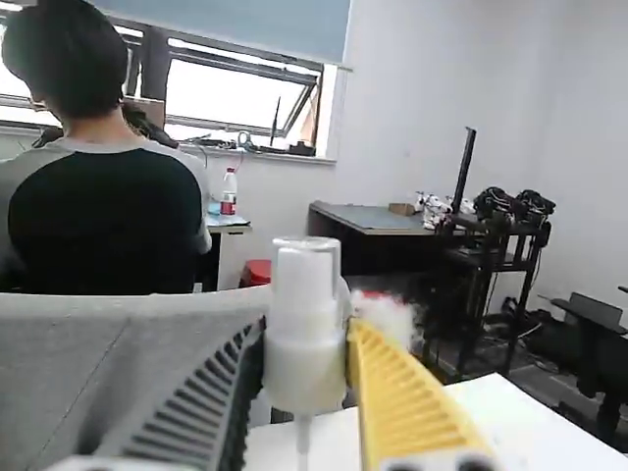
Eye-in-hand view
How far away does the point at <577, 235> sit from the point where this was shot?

I'd estimate 237.5 centimeters.

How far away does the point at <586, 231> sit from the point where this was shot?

I'd estimate 233.4 centimeters.

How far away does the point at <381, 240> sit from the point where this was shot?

I'd estimate 223.5 centimeters.

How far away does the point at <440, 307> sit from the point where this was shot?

I'd estimate 213.5 centimeters.

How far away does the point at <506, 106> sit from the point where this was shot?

I'd estimate 261.5 centimeters.

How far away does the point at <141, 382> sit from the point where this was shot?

I'd estimate 48.7 centimeters.

